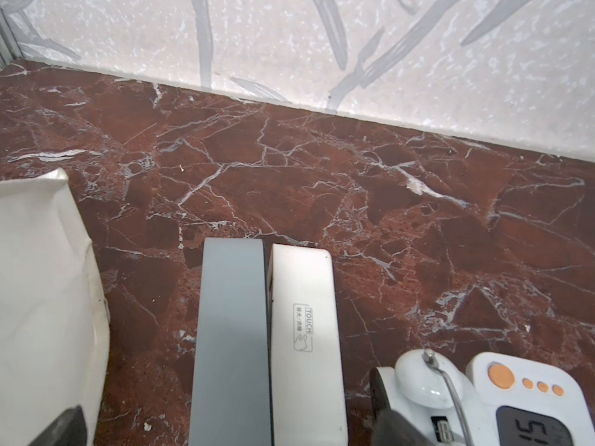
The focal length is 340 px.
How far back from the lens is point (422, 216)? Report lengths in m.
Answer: 0.403
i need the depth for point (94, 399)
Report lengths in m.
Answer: 0.214
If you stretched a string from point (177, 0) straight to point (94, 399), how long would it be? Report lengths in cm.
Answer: 47.9
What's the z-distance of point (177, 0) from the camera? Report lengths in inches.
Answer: 18.0
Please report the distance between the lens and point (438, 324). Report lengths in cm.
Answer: 32.9
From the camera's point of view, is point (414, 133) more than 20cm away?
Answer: yes
